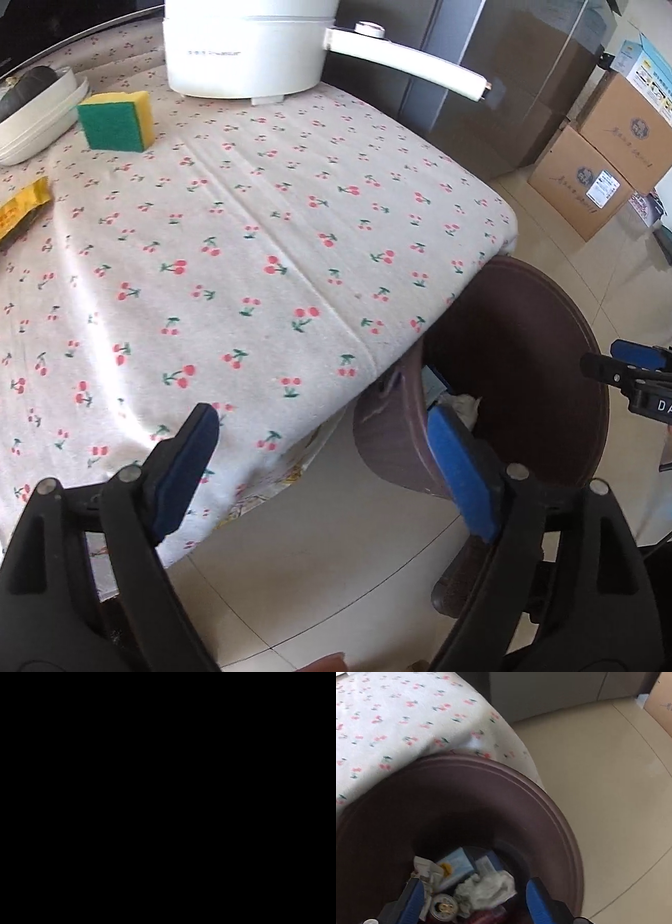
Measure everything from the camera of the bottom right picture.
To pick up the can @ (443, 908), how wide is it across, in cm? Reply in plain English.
Close to 4.7 centimetres.
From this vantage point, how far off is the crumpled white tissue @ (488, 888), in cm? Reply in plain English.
37.3 centimetres, roughly.
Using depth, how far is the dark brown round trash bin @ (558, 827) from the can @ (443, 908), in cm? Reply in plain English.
My estimate is 24.3 centimetres.
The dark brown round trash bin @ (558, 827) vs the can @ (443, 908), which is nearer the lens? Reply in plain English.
The closer one is the dark brown round trash bin.
